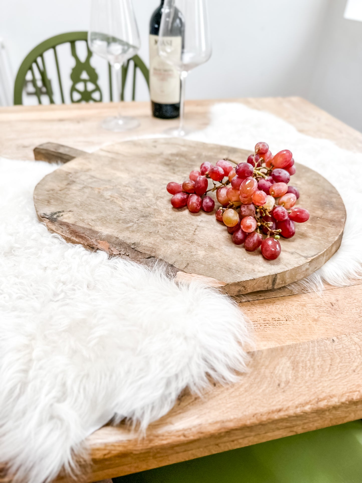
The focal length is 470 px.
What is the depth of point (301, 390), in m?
0.49
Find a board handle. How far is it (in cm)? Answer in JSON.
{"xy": [56, 153], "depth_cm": 80.7}
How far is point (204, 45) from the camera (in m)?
0.85
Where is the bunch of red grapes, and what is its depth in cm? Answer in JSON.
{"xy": [247, 198], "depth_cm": 60.5}
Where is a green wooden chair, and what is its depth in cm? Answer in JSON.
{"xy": [78, 73], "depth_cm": 124.9}
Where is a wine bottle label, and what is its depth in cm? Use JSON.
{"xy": [164, 72], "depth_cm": 95.4}
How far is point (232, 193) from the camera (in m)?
0.62
